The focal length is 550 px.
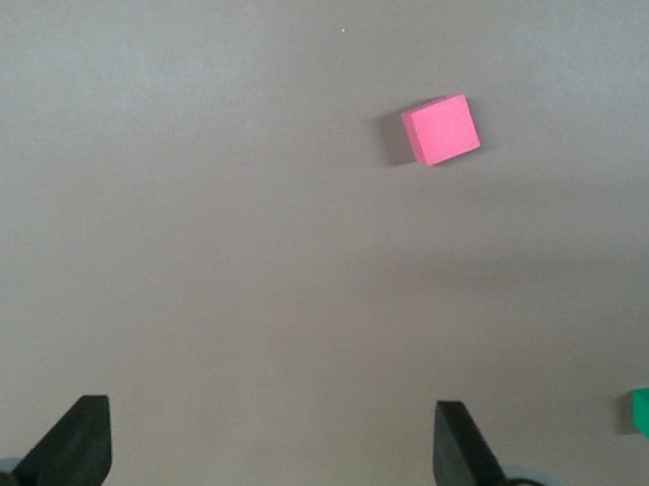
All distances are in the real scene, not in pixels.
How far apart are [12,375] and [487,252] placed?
2.034 feet

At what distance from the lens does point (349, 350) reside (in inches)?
27.48

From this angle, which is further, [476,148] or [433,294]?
[433,294]

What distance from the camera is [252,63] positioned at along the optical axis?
617 millimetres

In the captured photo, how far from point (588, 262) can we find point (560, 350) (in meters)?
0.117

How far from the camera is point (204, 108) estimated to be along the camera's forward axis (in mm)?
628

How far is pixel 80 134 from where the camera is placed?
2.072 feet

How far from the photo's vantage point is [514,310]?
68.9 cm

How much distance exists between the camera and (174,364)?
27.52 inches

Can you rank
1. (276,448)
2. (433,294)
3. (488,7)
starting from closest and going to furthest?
(488,7)
(433,294)
(276,448)

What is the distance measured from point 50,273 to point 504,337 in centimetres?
56.8

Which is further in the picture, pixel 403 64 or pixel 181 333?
pixel 181 333

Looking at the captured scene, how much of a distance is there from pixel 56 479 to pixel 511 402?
0.686 m

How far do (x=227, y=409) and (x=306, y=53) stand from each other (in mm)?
454

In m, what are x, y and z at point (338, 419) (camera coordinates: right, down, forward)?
(0.017, 0.228, 0.720)

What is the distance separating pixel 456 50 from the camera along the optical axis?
618 mm

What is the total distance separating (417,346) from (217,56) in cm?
42.4

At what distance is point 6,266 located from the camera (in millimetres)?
667

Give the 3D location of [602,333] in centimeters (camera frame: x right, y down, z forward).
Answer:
(34.6, 11.2, 69.8)

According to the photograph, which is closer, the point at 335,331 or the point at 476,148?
the point at 476,148

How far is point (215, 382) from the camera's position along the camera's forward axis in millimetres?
705

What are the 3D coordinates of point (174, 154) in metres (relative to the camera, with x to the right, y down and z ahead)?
(-0.176, -0.104, 0.639)

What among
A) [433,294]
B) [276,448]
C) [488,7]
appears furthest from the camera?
[276,448]
